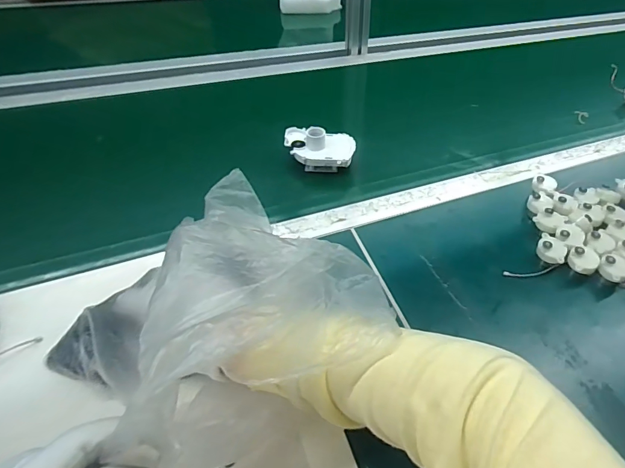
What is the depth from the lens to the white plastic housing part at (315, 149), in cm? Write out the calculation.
Edge pixels: (283, 144), (356, 144)
True size parallel to the image plane ≈ 10.8 cm
Size in the image = 356 − 283 = 73 px
Focal length ≈ 420 px
Distance from the camera = focal length × true size ÷ size in the image = 420 × 10.8 ÷ 73 = 62.1 cm
